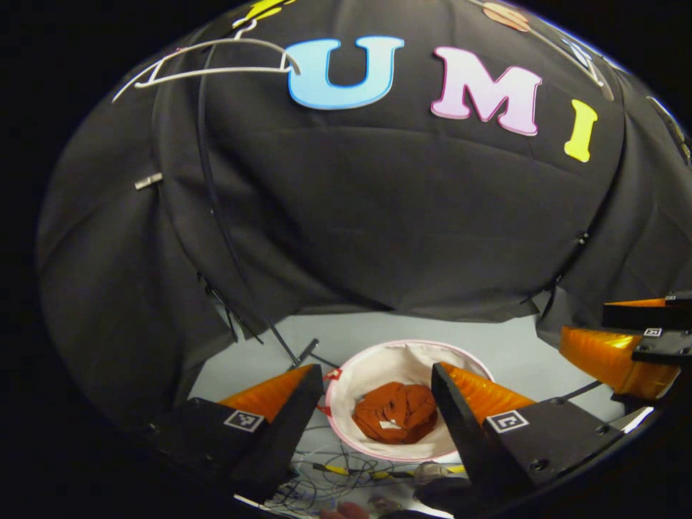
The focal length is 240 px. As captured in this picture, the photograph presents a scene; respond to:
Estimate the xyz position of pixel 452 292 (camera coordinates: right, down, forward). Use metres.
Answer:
(0.448, 0.159, 0.893)

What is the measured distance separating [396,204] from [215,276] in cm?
79.8

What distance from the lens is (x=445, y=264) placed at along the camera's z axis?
78.6 centimetres

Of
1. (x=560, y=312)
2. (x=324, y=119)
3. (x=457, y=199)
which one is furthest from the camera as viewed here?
(x=560, y=312)

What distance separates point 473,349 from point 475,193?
2.676 ft

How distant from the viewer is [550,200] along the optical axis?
1.746ft

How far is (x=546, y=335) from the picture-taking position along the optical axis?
2.692 ft

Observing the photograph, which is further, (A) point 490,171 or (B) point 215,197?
(A) point 490,171

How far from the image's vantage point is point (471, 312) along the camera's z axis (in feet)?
3.301

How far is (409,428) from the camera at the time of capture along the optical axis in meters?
0.459

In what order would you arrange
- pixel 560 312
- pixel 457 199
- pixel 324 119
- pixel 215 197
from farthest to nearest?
pixel 560 312
pixel 457 199
pixel 324 119
pixel 215 197

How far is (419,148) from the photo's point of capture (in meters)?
0.529

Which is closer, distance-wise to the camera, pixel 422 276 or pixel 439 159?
pixel 439 159

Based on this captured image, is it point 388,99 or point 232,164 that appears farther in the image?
point 232,164

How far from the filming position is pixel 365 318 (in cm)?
112.7

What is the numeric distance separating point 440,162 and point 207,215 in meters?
0.830

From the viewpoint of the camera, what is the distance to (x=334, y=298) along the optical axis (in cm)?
106.4

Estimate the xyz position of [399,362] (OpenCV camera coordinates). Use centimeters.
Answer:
(12.9, 29.7, 51.9)

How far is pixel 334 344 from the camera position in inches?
40.81

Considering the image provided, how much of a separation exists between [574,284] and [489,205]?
0.764m

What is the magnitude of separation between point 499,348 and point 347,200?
3.405ft

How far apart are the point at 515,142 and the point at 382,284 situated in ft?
2.473

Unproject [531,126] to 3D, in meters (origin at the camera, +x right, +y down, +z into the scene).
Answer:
(0.507, -0.448, 0.385)
